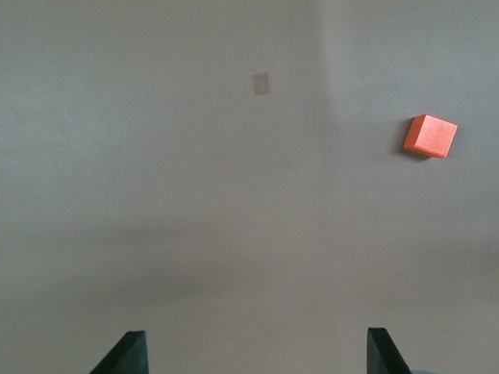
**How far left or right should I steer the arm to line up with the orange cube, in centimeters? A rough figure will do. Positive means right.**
+21

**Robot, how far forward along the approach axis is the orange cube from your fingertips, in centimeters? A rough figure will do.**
36

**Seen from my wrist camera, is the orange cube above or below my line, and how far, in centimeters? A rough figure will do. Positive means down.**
-12

